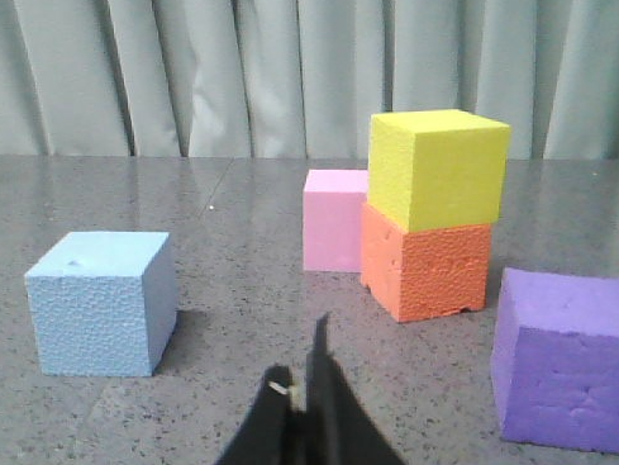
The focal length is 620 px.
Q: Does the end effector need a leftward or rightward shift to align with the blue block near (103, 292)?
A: left
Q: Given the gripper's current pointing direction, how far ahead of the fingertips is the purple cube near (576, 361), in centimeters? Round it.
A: around 13 centimeters
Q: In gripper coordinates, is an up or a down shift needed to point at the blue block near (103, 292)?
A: down
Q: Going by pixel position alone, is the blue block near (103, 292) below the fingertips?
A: no
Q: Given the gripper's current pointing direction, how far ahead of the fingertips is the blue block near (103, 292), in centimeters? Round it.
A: around 19 centimeters
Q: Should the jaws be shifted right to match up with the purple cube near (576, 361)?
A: yes
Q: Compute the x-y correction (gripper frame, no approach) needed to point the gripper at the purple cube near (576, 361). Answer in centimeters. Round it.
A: right: 12 centimeters, down: 7 centimeters
